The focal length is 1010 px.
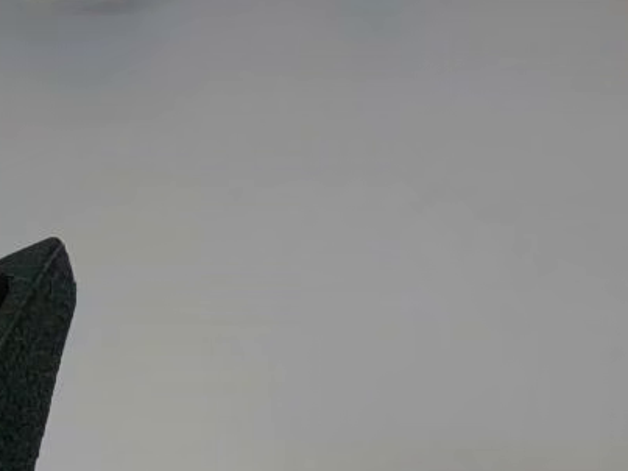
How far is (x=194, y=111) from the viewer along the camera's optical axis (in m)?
0.430

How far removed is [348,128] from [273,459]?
0.170 meters

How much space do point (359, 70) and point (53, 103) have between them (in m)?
0.133

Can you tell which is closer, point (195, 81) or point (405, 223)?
point (405, 223)

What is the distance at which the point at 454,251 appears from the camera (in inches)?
13.27

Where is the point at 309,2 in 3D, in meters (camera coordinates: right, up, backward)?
(-0.001, 0.114, -0.506)

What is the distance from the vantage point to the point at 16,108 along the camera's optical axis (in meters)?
0.448

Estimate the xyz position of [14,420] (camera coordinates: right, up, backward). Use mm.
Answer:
(-30, -19, -103)

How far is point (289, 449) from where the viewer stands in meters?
0.276

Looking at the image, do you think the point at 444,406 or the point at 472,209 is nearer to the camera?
the point at 444,406

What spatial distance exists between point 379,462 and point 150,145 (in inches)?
7.56

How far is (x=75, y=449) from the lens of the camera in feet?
0.936

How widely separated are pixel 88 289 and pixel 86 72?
0.519 ft

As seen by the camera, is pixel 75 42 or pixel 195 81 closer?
pixel 195 81

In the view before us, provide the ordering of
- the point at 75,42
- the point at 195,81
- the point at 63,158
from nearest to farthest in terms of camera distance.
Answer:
the point at 63,158 → the point at 195,81 → the point at 75,42

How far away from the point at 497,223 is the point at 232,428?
122mm

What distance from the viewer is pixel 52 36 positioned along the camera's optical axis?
19.79 inches

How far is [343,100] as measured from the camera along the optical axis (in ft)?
1.395

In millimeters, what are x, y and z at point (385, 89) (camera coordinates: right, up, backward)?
(31, 61, -429)

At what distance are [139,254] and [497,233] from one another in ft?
0.408

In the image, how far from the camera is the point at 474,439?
27.2cm

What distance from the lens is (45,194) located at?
391 mm

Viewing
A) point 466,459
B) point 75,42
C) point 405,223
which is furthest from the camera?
point 75,42
